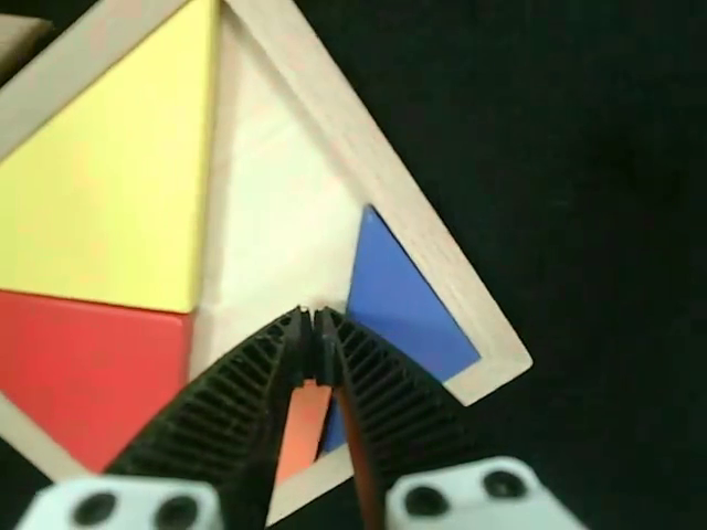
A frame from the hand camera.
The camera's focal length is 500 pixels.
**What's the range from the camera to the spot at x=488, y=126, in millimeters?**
The spot at x=488, y=126 sits 117 millimeters from the camera.

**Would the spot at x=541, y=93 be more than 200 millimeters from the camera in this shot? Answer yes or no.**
No.

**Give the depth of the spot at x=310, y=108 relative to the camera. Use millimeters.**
The spot at x=310, y=108 lies at roughly 113 millimeters from the camera.

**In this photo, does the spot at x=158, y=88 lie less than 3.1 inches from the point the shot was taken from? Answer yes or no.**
No.

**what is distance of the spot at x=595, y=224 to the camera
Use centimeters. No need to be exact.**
The z-distance from the camera to the spot at x=595, y=224 is 13 centimeters.

